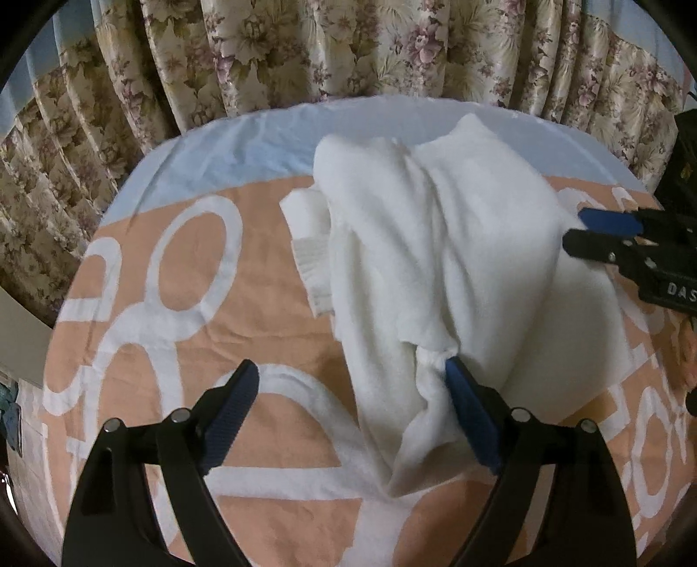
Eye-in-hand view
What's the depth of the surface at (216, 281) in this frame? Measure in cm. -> The camera is 18.5 cm from the surface at (216, 281).
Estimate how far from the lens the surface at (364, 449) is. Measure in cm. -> 12.1 cm.
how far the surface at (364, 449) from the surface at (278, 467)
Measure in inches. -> My estimate is 1.9 in.
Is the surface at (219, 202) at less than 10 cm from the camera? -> no
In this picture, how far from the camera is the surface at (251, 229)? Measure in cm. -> Approximately 21.3 cm.
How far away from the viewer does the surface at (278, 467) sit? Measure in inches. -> That's 4.6 in.
